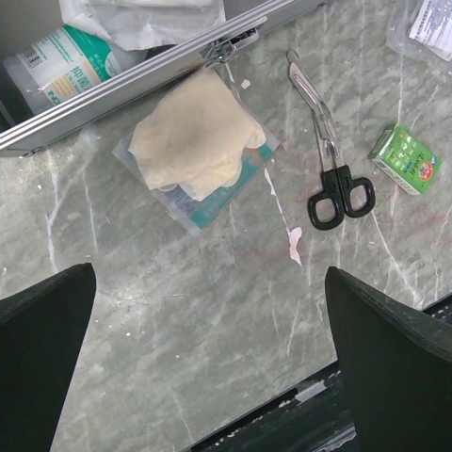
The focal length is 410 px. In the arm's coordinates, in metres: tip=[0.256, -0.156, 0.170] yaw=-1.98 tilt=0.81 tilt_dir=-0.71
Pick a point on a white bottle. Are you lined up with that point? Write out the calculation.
White bottle: at (67, 61)
Going straight down, the gripper lands at: (151, 225)
Offset right in the image ≈ -0.052 m
Offset up in the image ≈ 0.098 m
Image right, in the arm's axes = (cos(yaw), sin(yaw)) = (cos(-1.98), sin(-1.98)) = (-0.398, -0.917)
Image up, in the arm's axes = (-sin(yaw), cos(yaw)) = (0.917, -0.398)
Move = offset right · image right + offset up · image up = -0.052 · (-0.398, -0.917) + 0.098 · (0.917, -0.398) = (0.111, 0.009) m
Target = tip + move = (0.256, -0.156) + (0.111, 0.009) = (0.367, -0.147) m
Distance to move = √(0.111² + 0.009²) = 0.111 m
Lined up (within 0.02 m)? 0.111 ≥ 0.02, so no
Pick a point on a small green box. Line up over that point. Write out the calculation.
Small green box: at (406, 161)
Going straight down, the gripper lands at: (151, 225)
Offset right in the image ≈ 0.205 m
Offset up in the image ≈ 0.051 m
Image right, in the arm's axes = (cos(yaw), sin(yaw)) = (cos(-1.98), sin(-1.98)) = (-0.398, -0.917)
Image up, in the arm's axes = (-sin(yaw), cos(yaw)) = (0.917, -0.398)
Move = offset right · image right + offset up · image up = 0.205 · (-0.398, -0.917) + 0.051 · (0.917, -0.398) = (-0.035, -0.208) m
Target = tip + move = (0.256, -0.156) + (-0.035, -0.208) = (0.221, -0.364) m
Distance to move = √((-0.035)² + (-0.208)²) = 0.211 m
Lined up already (within 0.02 m)? 0.211 ≥ 0.02, so no
